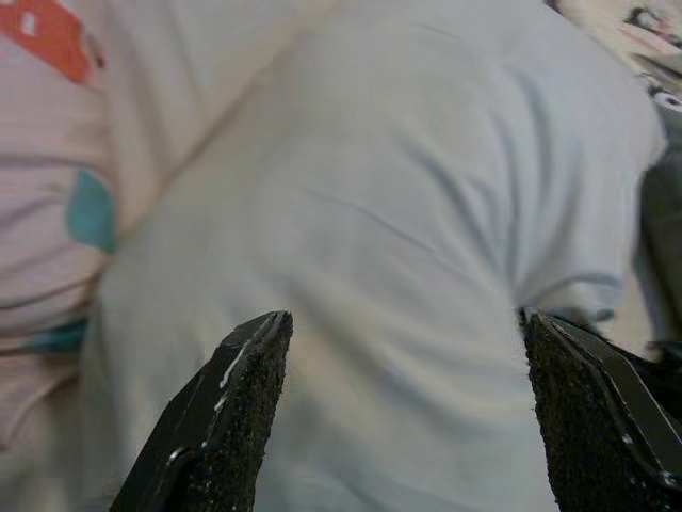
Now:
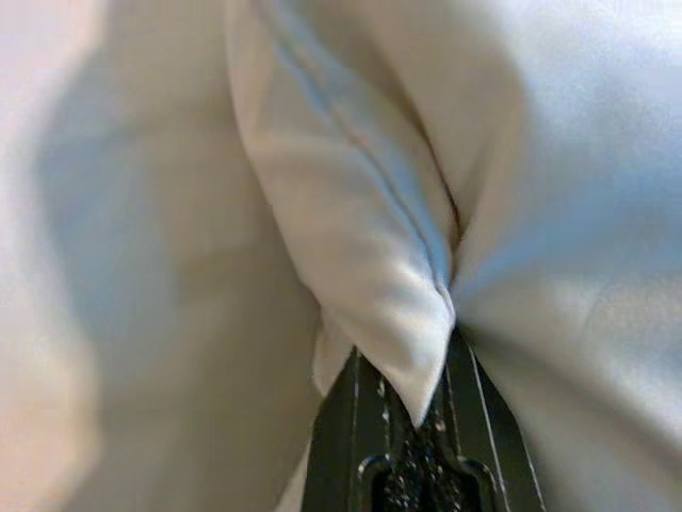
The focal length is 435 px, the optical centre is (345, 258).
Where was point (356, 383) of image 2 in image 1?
on the gripper
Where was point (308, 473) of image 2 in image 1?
on the gripper
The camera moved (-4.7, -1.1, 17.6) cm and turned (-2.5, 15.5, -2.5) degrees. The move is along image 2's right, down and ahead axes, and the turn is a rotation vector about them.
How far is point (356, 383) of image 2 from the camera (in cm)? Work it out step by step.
In image 1: it moves with the camera, so can't triangulate
Depth ≈ 7.5 cm
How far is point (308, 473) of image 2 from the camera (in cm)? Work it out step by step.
In image 1: it moves with the camera, so can't triangulate
Depth ≈ 6.8 cm
